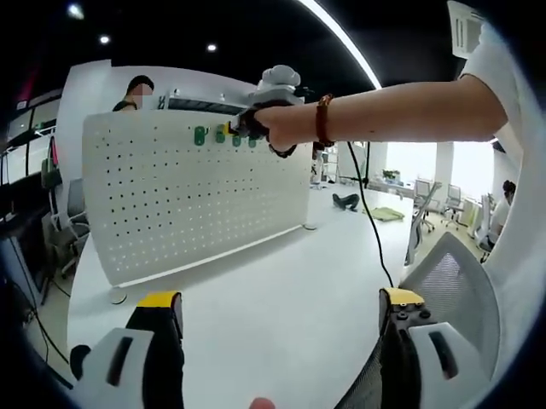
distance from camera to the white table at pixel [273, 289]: 36.0 cm
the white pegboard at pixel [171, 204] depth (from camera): 34.2 cm
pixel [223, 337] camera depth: 22.6 cm
